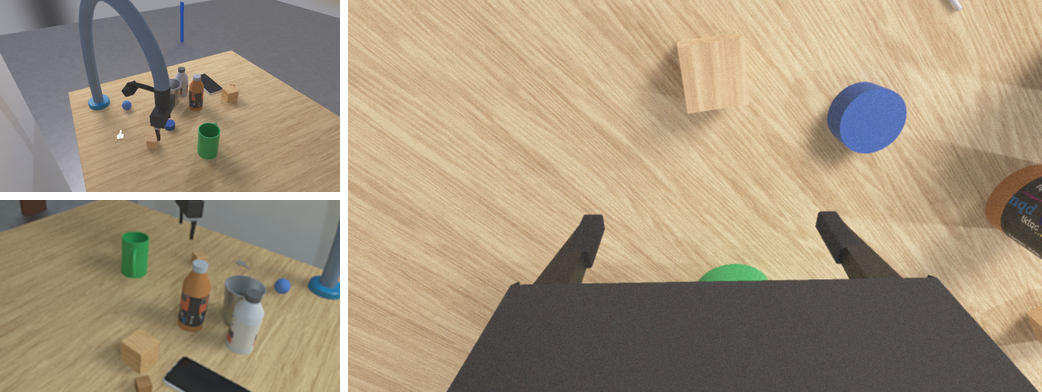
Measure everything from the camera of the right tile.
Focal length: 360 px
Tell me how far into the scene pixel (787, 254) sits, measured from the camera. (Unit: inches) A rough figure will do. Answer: It's roughly 11 inches from the lens.
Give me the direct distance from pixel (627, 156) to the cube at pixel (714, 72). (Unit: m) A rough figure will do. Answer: ~0.09 metres
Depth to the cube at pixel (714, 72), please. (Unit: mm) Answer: Approximately 190 millimetres.
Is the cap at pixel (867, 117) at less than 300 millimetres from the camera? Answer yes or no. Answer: yes
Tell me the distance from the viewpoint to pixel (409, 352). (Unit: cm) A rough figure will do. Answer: Depth: 32 centimetres.
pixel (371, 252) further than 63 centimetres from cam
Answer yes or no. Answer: no
